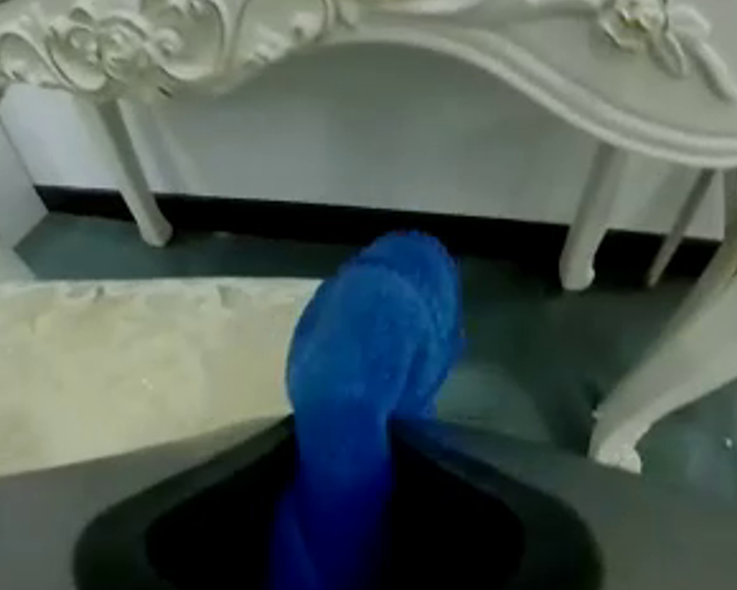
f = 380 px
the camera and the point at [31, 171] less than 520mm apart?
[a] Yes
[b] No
b

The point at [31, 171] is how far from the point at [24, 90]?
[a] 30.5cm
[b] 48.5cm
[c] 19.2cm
a

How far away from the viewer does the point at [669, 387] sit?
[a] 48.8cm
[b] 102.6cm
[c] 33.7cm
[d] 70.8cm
c

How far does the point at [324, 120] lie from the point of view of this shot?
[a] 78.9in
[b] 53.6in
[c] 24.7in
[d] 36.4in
c

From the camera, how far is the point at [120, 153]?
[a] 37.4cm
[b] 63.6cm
b

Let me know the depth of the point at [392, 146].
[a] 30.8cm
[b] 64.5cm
b

